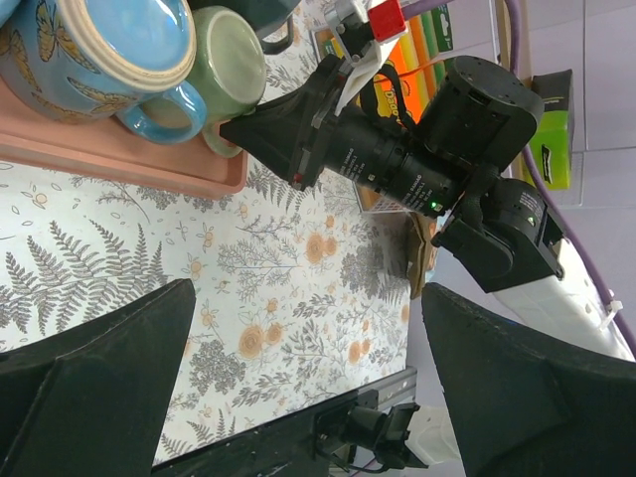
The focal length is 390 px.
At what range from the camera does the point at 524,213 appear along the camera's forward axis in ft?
0.953

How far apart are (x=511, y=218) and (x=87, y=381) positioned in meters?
0.285

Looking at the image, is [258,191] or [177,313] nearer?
[177,313]

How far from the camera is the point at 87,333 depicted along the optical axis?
9.0 centimetres

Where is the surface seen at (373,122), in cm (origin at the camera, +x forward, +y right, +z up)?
(30.4, 4.9, 9.3)

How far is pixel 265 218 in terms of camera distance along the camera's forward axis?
1.630ft

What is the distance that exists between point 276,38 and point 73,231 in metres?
0.350

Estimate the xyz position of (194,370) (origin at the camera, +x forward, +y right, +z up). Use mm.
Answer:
(415, -124, -137)

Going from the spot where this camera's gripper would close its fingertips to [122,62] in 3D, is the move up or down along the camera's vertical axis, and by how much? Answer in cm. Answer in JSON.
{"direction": "up", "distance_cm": 11.8}

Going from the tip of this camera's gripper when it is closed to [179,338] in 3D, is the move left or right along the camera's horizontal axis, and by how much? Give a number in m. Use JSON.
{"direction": "left", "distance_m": 0.044}

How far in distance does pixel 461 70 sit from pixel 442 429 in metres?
0.453

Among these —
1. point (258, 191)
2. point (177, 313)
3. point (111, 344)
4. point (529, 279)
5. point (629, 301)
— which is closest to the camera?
point (111, 344)

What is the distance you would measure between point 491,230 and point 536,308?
8.0 cm

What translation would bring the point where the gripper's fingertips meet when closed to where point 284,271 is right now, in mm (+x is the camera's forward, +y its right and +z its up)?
(379, -33, -22)

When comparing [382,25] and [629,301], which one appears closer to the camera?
[382,25]

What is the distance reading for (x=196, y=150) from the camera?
390 mm

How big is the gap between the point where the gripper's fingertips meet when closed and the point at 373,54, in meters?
0.171

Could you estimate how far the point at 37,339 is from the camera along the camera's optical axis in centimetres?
29.7

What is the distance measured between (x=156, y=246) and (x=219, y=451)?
0.248 m

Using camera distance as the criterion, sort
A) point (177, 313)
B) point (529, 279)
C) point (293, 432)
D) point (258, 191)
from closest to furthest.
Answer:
point (177, 313) < point (529, 279) < point (258, 191) < point (293, 432)

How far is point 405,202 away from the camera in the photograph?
1.036ft

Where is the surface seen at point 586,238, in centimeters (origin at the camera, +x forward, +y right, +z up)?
(72.2, 51.8, 0.8)

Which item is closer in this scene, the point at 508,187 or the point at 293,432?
the point at 508,187

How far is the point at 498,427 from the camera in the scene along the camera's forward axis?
8.8 cm

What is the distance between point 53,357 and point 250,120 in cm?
28.6

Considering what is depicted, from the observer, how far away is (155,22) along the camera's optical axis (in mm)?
228

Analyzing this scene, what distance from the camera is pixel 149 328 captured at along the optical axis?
0.356ft
